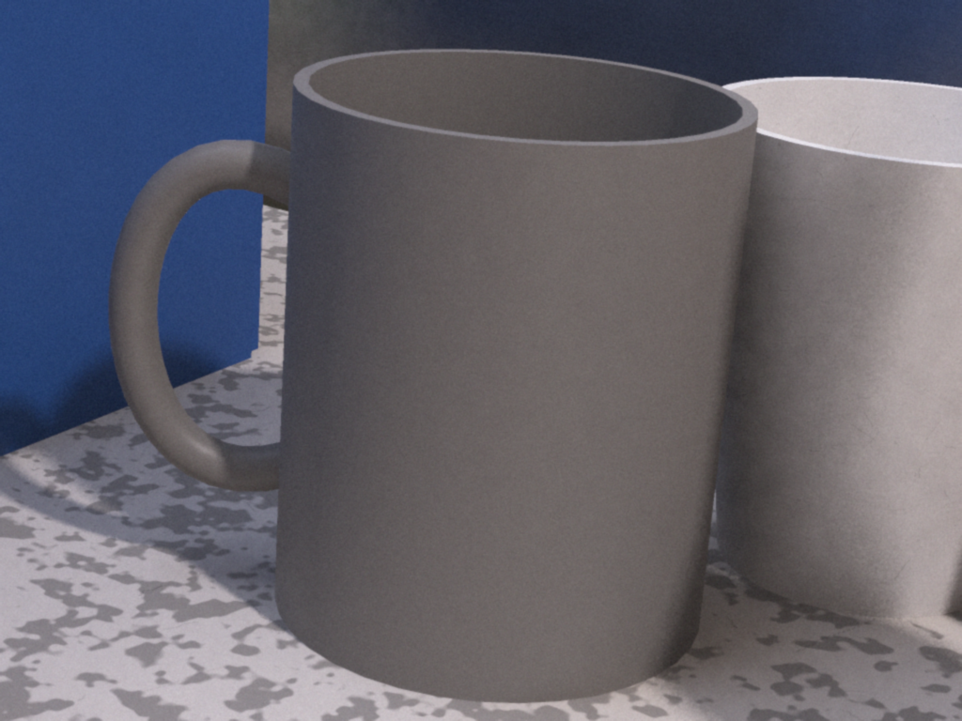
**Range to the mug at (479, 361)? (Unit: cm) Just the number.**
35.1

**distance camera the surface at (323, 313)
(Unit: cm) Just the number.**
36.6

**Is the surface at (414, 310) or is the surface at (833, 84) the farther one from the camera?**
surface at (833, 84)

